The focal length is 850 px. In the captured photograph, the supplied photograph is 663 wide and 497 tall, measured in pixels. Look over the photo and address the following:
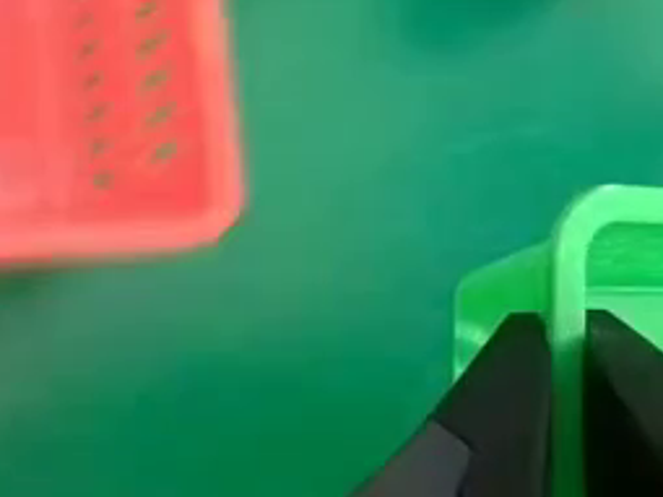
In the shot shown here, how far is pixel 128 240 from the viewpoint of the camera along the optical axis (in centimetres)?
14.3

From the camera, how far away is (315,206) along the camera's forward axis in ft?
0.748

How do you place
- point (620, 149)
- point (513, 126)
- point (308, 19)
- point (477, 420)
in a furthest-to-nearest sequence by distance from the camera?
1. point (620, 149)
2. point (513, 126)
3. point (308, 19)
4. point (477, 420)

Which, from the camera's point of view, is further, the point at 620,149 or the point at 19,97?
the point at 620,149

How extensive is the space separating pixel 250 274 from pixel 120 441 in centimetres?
4.8

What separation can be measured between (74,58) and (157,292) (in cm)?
5.4

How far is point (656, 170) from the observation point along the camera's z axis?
311 millimetres

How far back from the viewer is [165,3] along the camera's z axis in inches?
6.38

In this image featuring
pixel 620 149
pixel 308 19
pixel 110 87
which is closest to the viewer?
pixel 110 87

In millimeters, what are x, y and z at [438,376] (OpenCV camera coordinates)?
(31, 36, 237)

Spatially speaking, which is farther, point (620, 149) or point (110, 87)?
point (620, 149)

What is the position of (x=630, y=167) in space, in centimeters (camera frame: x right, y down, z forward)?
(11.2, -3.0, 30.2)

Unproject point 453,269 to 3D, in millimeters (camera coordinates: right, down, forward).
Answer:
(37, 6, 248)

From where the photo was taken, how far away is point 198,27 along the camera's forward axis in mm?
154

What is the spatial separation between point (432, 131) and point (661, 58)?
0.134 meters

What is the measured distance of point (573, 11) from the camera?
303 mm

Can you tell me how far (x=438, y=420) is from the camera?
0.074 metres

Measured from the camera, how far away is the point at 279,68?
230mm

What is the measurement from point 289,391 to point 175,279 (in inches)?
1.53

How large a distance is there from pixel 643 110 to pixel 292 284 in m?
0.173

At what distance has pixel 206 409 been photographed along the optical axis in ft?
0.662

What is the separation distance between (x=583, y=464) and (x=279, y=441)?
12.8 centimetres
